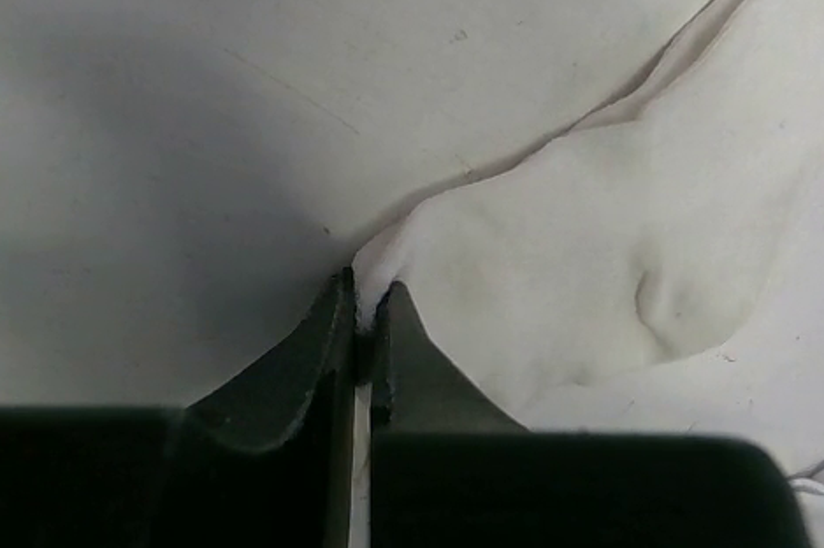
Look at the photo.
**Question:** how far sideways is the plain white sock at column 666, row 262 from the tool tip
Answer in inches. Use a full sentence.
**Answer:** The off-center distance of the plain white sock at column 666, row 262 from the gripper centerline is 3.3 in right.

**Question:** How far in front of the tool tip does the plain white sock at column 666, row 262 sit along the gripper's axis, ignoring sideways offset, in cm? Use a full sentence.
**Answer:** The approach depth from the fingertips to the plain white sock at column 666, row 262 is about 3.7 cm.

